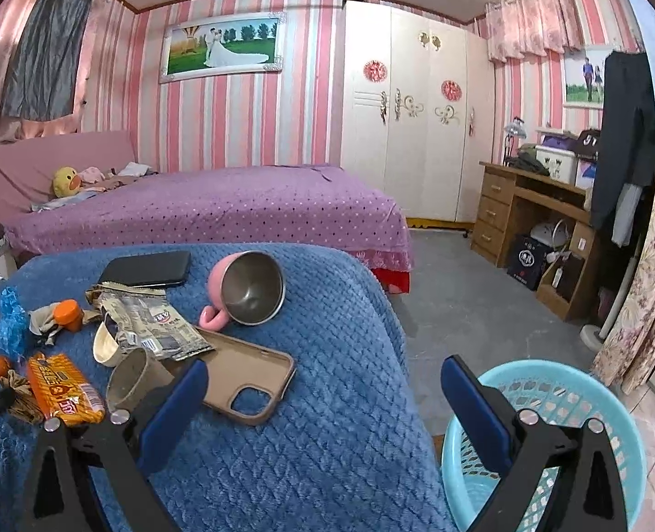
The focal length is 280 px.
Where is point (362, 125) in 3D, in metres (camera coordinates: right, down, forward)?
(0.294, -1.173, 2.143)

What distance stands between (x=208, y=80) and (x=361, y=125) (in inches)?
66.17

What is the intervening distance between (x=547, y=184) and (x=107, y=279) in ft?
6.922

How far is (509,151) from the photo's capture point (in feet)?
6.389

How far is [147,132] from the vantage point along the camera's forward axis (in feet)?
7.710

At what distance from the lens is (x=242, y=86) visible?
7.715 ft

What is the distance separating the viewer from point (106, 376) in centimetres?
19.2

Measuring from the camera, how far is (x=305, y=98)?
8.232ft

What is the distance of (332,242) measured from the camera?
1034mm

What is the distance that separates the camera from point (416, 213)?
99.41 inches

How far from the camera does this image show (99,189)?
1.486 m

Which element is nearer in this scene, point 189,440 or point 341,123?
point 189,440

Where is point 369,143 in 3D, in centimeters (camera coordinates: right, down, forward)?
(35.5, -103.9, 221.1)

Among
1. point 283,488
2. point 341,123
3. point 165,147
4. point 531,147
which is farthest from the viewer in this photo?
point 165,147

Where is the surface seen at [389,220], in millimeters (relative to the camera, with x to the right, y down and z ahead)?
(232, -173, 1032)

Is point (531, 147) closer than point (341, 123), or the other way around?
point (531, 147)

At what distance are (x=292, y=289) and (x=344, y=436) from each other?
207 millimetres

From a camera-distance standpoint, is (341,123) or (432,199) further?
(432,199)

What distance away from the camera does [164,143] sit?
2.449m

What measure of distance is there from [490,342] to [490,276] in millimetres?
772

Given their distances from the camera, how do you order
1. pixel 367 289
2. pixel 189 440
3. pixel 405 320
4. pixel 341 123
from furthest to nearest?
pixel 341 123, pixel 405 320, pixel 367 289, pixel 189 440

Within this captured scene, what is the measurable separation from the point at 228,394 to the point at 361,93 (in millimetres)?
2414

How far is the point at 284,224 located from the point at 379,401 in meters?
0.848
